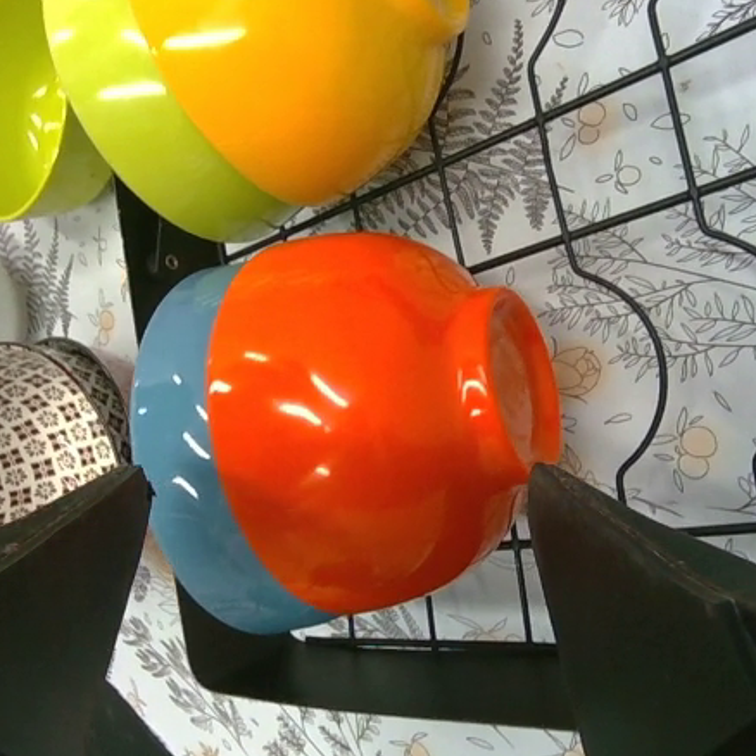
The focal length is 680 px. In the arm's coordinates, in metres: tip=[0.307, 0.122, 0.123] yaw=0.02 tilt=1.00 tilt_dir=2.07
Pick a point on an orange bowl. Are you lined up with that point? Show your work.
Orange bowl: at (385, 406)
Where the gripper would land if lowered vertically: (336, 479)
Error right in the picture ≈ 0.008 m
Error up in the picture ≈ 0.017 m
Picture right, in the arm's axes = (cos(yaw), sin(yaw)) = (cos(0.02), sin(0.02)) = (1.000, 0.020)
Picture up, in the arm's axes = (-sin(yaw), cos(yaw)) = (-0.020, 1.000)
Move = error right · picture right + error up · picture up = 0.008 · (1.000, 0.020) + 0.017 · (-0.020, 1.000) = (0.008, 0.017) m
Target = tip + move = (0.307, 0.122) + (0.008, 0.017) = (0.315, 0.139) m
Distance to move = √(0.008² + 0.017²) = 0.019 m
Lined up (within 0.02 m)? 0.019 < 0.02, so yes
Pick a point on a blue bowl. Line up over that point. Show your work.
Blue bowl: at (197, 532)
Where the gripper would land if lowered vertically: (336, 479)
Error right in the picture ≈ -0.038 m
Error up in the picture ≈ -0.015 m
Picture right, in the arm's axes = (cos(yaw), sin(yaw)) = (cos(0.02), sin(0.02)) = (1.000, 0.020)
Picture up, in the arm's axes = (-sin(yaw), cos(yaw)) = (-0.020, 1.000)
Move = error right · picture right + error up · picture up = -0.038 · (1.000, 0.020) + (-0.015) · (-0.020, 1.000) = (-0.038, -0.016) m
Target = tip + move = (0.307, 0.122) + (-0.038, -0.016) = (0.269, 0.106) m
Distance to move = √((-0.038)² + (-0.016)²) = 0.041 m
Lined up before moving (within 0.02 m)? 0.041 ≥ 0.02, so no
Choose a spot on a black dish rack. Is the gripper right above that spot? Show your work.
Black dish rack: at (520, 682)
Where the gripper would land if lowered vertically: (336, 479)
Error right in the picture ≈ 0.018 m
Error up in the picture ≈ -0.064 m
Picture right, in the arm's axes = (cos(yaw), sin(yaw)) = (cos(0.02), sin(0.02)) = (1.000, 0.020)
Picture up, in the arm's axes = (-sin(yaw), cos(yaw)) = (-0.020, 1.000)
Move = error right · picture right + error up · picture up = 0.018 · (1.000, 0.020) + (-0.064) · (-0.020, 1.000) = (0.019, -0.064) m
Target = tip + move = (0.307, 0.122) + (0.019, -0.064) = (0.326, 0.058) m
Distance to move = √(0.019² + (-0.064)²) = 0.067 m
Lined up (within 0.02 m)? 0.067 ≥ 0.02, so no
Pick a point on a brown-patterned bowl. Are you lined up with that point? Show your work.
Brown-patterned bowl: at (28, 432)
Where the gripper would land if lowered vertically: (336, 479)
Error right in the picture ≈ -0.240 m
Error up in the picture ≈ -0.006 m (measured parallel to the ground, though from here the point appears above the landing spot)
Picture right, in the arm's axes = (cos(yaw), sin(yaw)) = (cos(0.02), sin(0.02)) = (1.000, 0.020)
Picture up, in the arm's axes = (-sin(yaw), cos(yaw)) = (-0.020, 1.000)
Move = error right · picture right + error up · picture up = -0.240 · (1.000, 0.020) + (-0.006) · (-0.020, 1.000) = (-0.240, -0.011) m
Target = tip + move = (0.307, 0.122) + (-0.240, -0.011) = (0.067, 0.111) m
Distance to move = √((-0.240)² + (-0.011)²) = 0.240 m
Lined up (within 0.02 m)? 0.240 ≥ 0.02, so no
